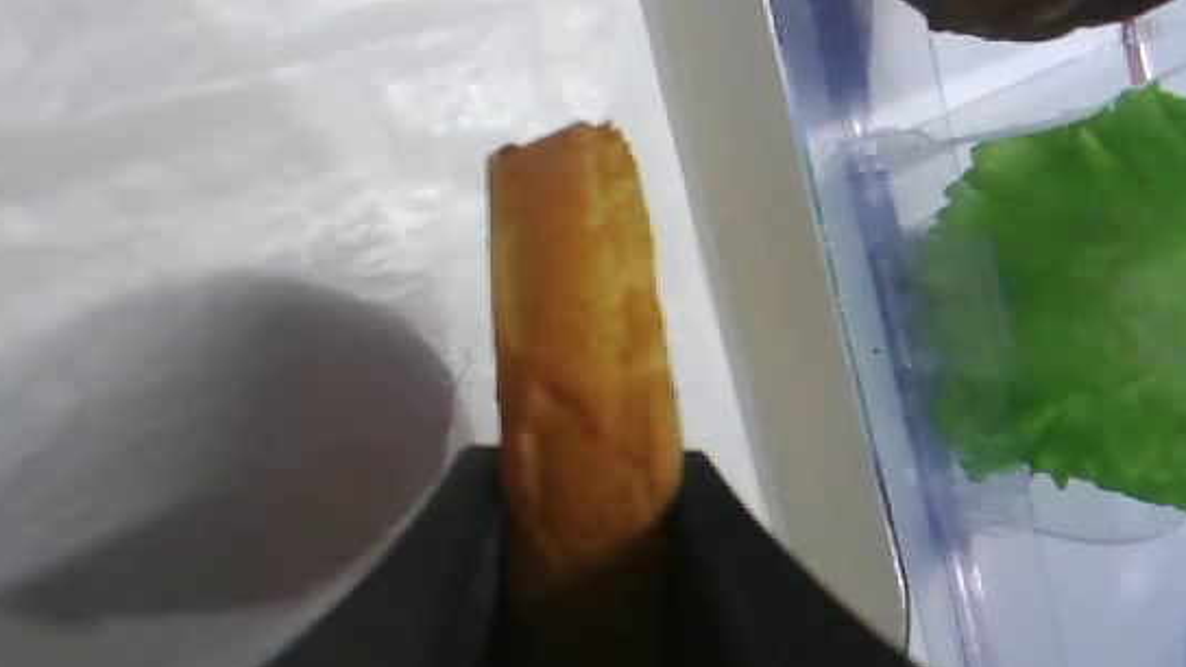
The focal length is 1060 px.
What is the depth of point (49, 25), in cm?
16.1
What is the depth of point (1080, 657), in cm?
35.6
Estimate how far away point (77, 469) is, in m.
0.162
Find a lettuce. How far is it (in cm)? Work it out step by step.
Location: (1095, 269)
Edges: (1093, 116), (1093, 482)
Apparent size = 482 - 116 = 366 px
True size ≈ 9.6 cm
Depth = focal length × true size / apparent size = 1060 × 9.6 / 366 = 27.8 cm
